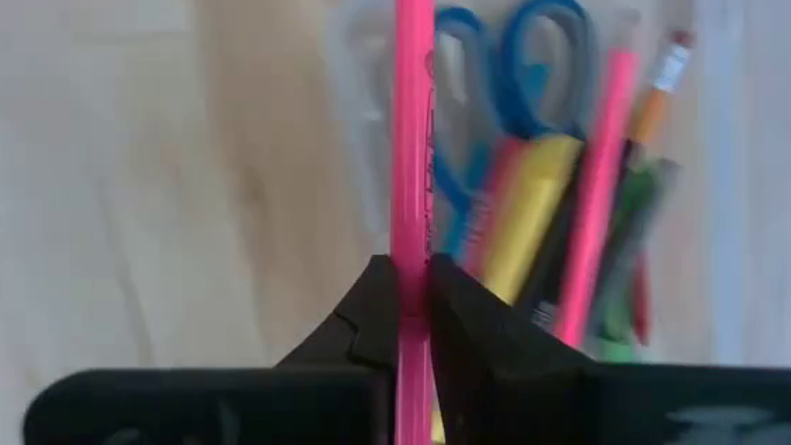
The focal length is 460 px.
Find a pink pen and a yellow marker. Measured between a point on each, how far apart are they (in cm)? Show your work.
Pink pen: pixel (605, 146), depth ≈ 14.2 cm
Yellow marker: pixel (527, 202), depth ≈ 14.4 cm
Difference across the image ≈ 3.0 cm
Depth difference = 14.4 - 14.2 = 0.2 cm
Distance = √(difference across the image² + depth difference²) = √(3.0² + 0.2²) = 3.0 cm
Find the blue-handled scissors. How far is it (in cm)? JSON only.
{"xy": [506, 79], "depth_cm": 15.1}
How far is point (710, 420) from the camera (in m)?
0.04
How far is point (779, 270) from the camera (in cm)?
21.0
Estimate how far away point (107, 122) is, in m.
0.16
